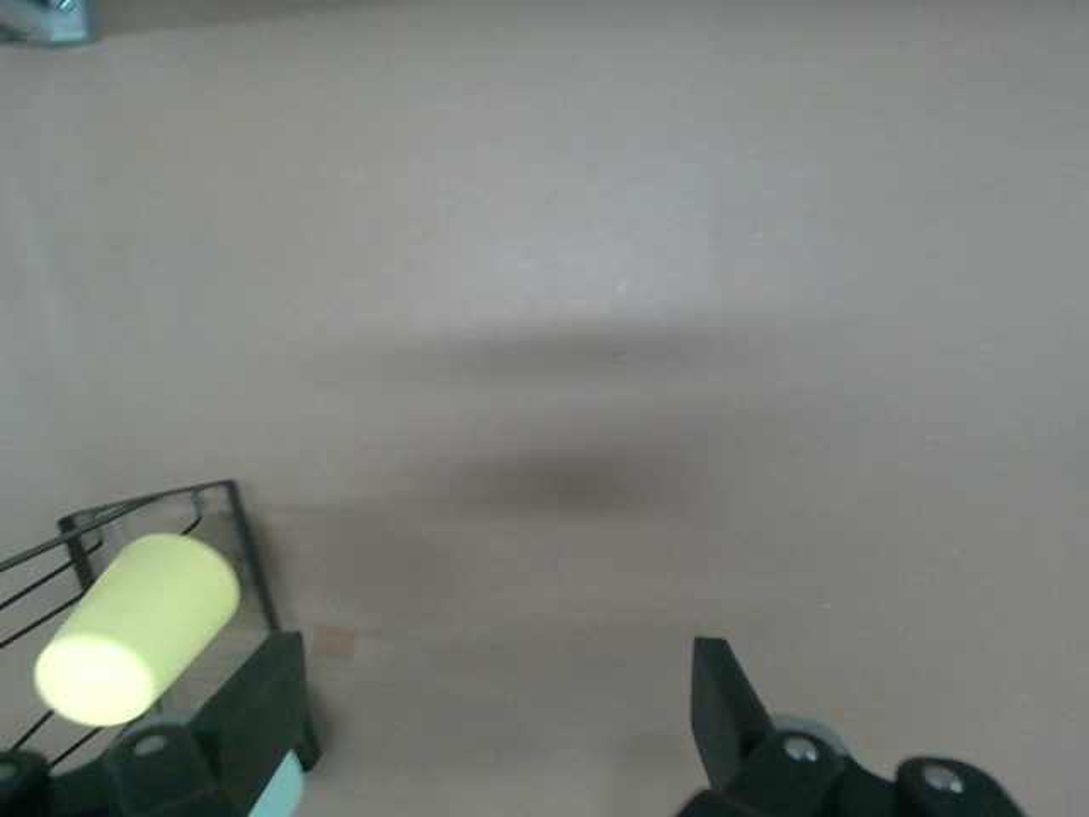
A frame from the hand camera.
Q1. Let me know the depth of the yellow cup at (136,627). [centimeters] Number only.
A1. 33.1

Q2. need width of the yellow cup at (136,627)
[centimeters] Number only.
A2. 6.7

